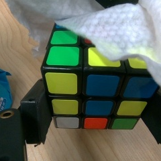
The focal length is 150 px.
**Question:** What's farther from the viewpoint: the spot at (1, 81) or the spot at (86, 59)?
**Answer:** The spot at (1, 81).

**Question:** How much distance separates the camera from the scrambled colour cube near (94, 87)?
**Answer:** 70mm.

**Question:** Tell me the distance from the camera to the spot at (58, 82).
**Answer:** 68mm.

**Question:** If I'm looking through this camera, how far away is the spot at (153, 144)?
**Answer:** 133mm.

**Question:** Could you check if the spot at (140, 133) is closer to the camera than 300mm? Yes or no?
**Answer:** Yes.

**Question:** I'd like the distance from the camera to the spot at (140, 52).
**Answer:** 68mm.

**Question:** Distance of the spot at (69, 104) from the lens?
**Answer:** 80mm.

